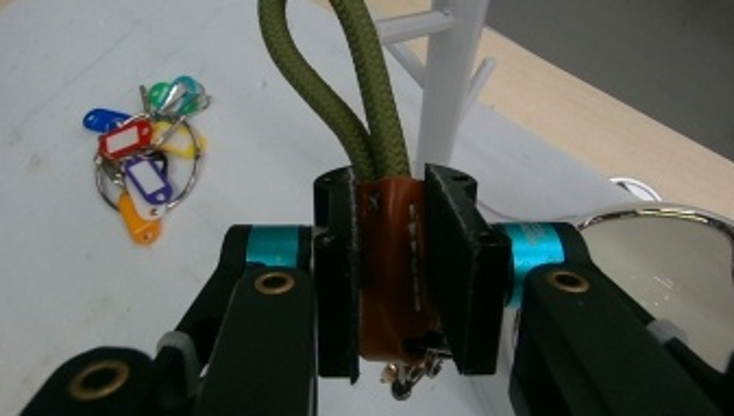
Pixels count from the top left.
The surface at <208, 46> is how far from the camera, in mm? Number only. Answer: 405
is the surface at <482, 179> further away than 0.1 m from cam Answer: yes
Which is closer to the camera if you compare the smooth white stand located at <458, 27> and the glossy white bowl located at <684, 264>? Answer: smooth white stand
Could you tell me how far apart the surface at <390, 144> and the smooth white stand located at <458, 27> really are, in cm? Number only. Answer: 8.3
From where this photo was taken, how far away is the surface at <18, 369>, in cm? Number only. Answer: 31.2
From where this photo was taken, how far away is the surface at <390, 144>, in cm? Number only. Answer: 10.4
